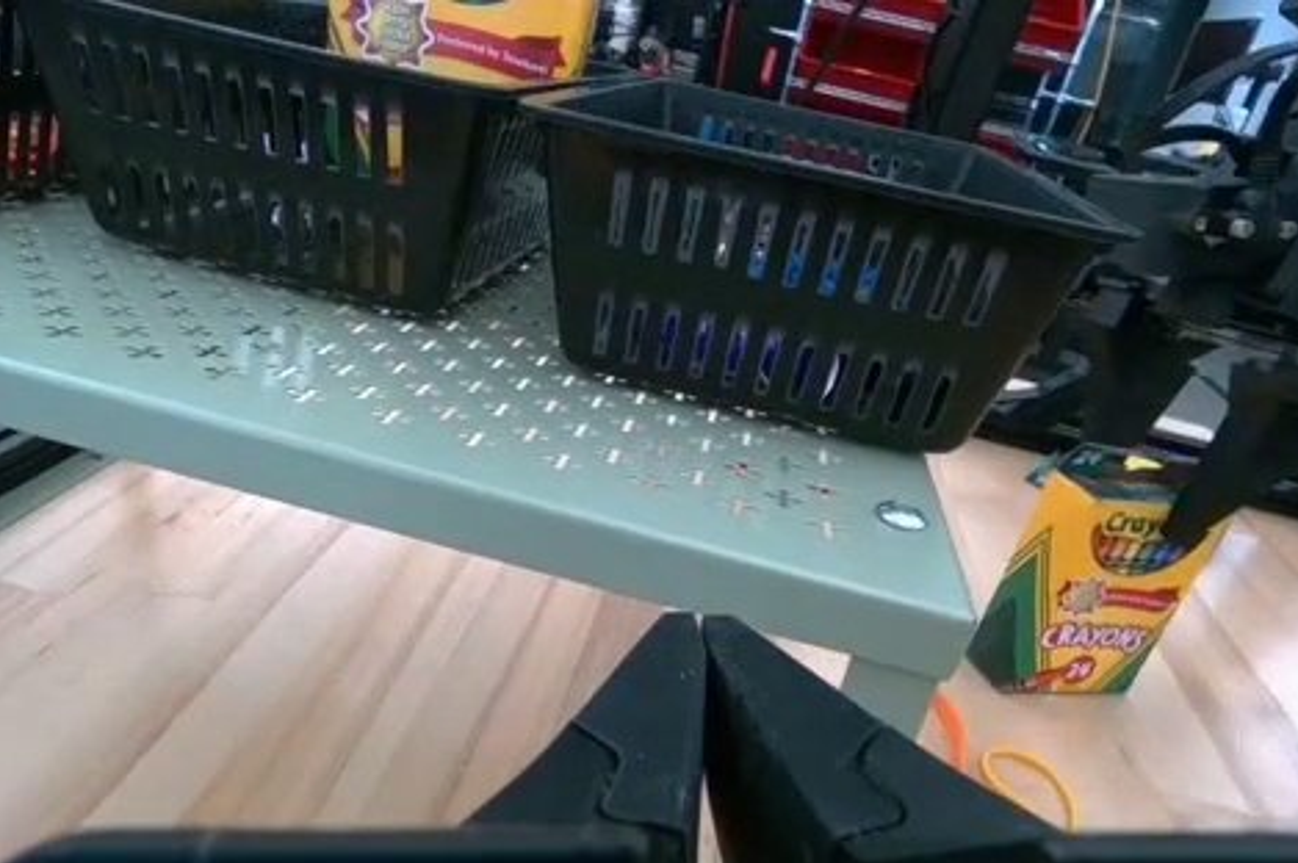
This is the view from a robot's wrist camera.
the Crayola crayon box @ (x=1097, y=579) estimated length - 10.8 cm
